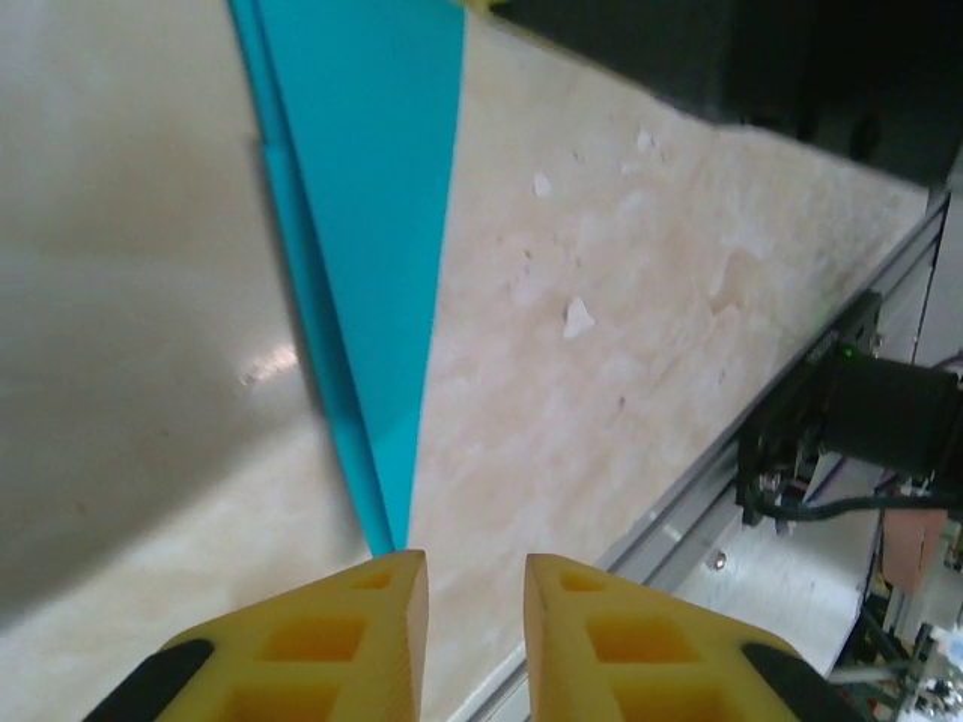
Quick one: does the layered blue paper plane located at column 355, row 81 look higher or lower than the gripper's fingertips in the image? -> Higher
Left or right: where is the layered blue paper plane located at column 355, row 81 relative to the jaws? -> Left
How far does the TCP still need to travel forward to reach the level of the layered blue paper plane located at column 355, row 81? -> 1.9 in
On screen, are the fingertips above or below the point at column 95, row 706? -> Above
